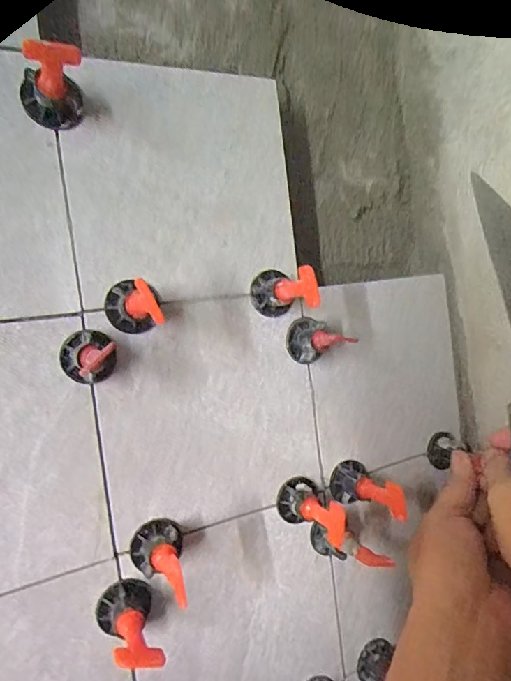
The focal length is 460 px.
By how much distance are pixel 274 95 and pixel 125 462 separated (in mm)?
268

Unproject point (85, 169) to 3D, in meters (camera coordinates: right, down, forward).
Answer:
(-0.101, -0.101, 0.274)

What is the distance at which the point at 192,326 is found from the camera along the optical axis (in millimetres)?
301

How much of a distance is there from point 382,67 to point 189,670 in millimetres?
497

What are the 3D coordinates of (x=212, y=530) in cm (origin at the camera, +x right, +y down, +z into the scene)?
(-2.8, 12.6, 30.5)

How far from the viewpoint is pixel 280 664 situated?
0.33 metres

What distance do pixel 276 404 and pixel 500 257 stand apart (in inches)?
6.64

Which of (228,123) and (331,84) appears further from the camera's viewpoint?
(331,84)

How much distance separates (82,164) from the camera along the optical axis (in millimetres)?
274

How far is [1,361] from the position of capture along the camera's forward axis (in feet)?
0.83

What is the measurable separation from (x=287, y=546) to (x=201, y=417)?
0.382 ft

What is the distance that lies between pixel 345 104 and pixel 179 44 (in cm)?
14.8

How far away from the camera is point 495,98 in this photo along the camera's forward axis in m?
0.35

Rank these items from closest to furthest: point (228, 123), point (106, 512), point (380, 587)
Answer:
point (106, 512), point (228, 123), point (380, 587)

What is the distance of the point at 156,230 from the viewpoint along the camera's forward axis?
288mm

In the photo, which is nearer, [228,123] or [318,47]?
[228,123]

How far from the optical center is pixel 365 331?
363 mm

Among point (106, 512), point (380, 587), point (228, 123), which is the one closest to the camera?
point (106, 512)

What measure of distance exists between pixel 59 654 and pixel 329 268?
0.32 meters

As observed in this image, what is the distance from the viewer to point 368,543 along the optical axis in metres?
0.36

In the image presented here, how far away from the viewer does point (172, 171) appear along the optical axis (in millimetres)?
295

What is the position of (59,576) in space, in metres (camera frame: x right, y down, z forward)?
(-0.113, 0.137, 0.267)

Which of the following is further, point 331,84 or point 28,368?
point 331,84
